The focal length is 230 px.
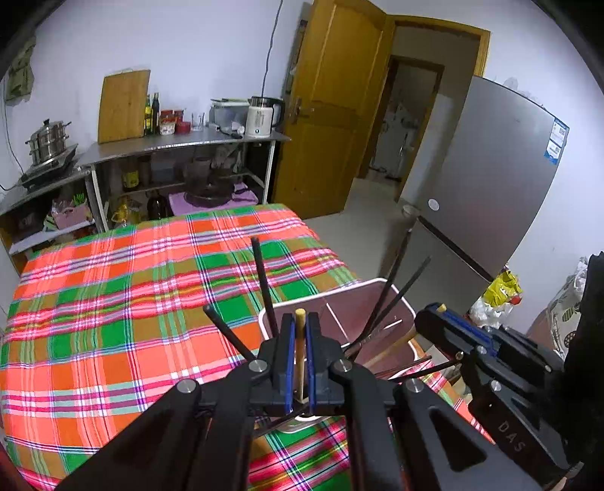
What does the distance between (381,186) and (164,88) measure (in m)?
3.00

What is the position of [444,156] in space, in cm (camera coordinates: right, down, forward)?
(165.8, -117.2, 206.8)

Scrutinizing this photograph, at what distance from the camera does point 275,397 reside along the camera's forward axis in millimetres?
66

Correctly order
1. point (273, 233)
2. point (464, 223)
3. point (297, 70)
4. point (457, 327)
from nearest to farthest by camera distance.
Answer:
point (457, 327) < point (273, 233) < point (464, 223) < point (297, 70)

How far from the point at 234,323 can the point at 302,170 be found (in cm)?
145.1

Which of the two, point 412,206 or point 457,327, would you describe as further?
point 412,206

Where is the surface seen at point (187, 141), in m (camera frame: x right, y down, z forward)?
(-0.551, -0.594, 0.960)

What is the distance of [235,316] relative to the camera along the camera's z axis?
327 millimetres

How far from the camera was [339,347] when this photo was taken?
3.66 inches

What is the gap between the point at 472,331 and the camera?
4.19 inches

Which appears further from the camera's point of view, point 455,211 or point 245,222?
point 455,211

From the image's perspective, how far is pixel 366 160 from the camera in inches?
118.91

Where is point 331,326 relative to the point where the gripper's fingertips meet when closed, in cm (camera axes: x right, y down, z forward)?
(3.2, 2.9, 8.7)

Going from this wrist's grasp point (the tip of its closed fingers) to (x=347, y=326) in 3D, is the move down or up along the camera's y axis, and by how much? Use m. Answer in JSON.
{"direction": "down", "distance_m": 0.043}

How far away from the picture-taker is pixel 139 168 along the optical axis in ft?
3.53

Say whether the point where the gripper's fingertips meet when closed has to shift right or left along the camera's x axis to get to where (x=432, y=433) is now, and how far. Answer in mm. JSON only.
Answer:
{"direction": "right", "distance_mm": 37}

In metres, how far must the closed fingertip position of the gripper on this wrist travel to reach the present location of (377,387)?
0.07

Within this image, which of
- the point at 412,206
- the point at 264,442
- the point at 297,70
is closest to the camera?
the point at 264,442

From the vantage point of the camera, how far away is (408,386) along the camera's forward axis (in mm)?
64

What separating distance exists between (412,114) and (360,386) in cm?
386.1

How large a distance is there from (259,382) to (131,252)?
443 mm

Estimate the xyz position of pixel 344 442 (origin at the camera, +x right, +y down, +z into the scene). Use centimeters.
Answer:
(5.7, 22.2, 21.5)

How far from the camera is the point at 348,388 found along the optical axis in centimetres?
6.8

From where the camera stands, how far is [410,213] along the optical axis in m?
2.51

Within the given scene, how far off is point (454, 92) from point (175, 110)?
2701mm

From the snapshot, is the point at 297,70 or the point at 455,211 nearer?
the point at 455,211

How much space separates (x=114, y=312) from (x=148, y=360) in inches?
4.01
